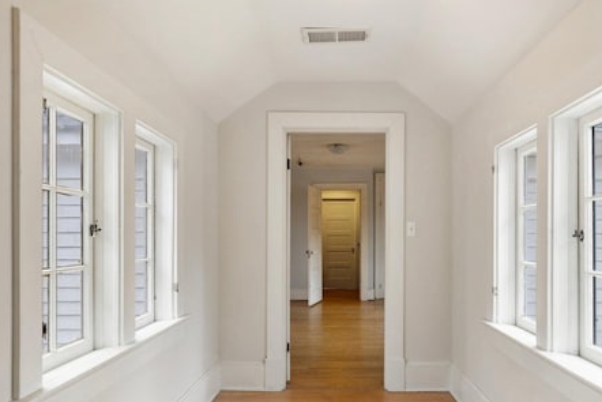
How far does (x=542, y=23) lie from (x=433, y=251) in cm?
203

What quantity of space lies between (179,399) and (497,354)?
1.87m

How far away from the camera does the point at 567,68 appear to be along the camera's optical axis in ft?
6.44

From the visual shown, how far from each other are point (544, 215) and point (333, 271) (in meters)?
8.68

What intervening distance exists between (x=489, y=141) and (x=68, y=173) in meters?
2.25

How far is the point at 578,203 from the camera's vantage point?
2.09 meters

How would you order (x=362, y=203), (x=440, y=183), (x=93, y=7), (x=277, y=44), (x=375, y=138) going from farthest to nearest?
(x=362, y=203)
(x=375, y=138)
(x=440, y=183)
(x=277, y=44)
(x=93, y=7)

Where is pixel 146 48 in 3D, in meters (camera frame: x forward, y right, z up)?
(2.51, -0.73, 0.72)

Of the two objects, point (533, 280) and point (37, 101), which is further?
point (533, 280)

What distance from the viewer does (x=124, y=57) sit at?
228 cm

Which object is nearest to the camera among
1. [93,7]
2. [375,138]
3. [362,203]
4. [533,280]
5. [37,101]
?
[37,101]

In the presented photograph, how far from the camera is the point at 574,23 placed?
6.23 ft

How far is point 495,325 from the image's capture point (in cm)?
282

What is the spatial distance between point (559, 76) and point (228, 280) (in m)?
2.72

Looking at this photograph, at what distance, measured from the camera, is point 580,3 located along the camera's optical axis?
6.04 feet

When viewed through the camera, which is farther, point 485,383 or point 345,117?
point 345,117

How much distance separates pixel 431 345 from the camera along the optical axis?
374cm

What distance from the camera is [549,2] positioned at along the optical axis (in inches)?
77.2

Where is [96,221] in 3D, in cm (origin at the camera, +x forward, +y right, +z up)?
(220, -86, -9)

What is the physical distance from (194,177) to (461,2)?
1.93 meters

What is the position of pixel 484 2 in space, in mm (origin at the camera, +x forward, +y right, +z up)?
(2238, 820, 885)

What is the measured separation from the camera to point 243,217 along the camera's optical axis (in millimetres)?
3917

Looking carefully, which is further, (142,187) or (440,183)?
(440,183)
